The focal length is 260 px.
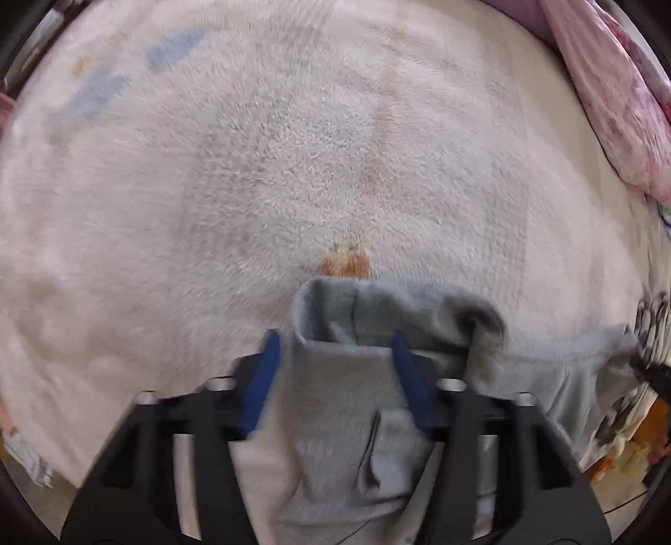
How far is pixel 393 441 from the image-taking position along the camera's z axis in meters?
0.149

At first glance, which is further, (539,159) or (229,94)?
(539,159)

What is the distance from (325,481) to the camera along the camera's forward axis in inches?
5.70

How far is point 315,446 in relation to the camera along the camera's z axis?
14.4cm

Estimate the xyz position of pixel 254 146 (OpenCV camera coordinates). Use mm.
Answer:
(-48, -73, 135)

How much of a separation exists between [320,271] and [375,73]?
14.6 cm

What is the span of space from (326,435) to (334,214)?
0.138 m

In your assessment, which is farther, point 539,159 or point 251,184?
point 539,159

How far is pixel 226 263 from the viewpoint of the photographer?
13.6cm

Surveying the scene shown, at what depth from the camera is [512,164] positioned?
0.526ft

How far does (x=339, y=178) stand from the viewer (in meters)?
0.143

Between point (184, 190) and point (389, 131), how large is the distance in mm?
133

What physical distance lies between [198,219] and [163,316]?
0.063 meters

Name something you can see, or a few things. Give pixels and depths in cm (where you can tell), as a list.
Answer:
- light grey garment (335, 403): 13.9 cm
- pale fleece blanket (252, 167): 13.6 cm
- pink floral duvet (607, 104)

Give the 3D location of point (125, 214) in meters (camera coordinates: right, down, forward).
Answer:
(-0.138, -0.037, 0.124)

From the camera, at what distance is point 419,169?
14.9 centimetres

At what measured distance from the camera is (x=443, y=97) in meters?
0.150
